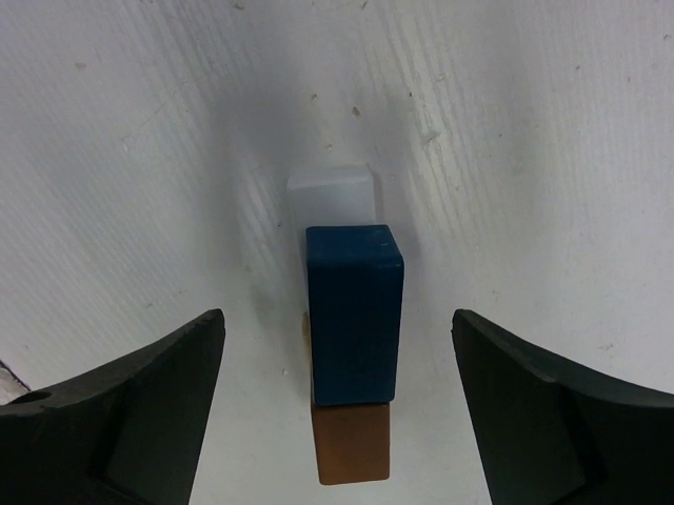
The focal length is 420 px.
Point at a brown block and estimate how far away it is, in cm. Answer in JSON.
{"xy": [353, 458], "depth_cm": 15.9}
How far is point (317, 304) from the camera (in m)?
0.13
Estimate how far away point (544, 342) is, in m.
0.20
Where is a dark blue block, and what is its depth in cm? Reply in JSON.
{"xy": [355, 314], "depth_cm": 12.9}
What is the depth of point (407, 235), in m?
0.17
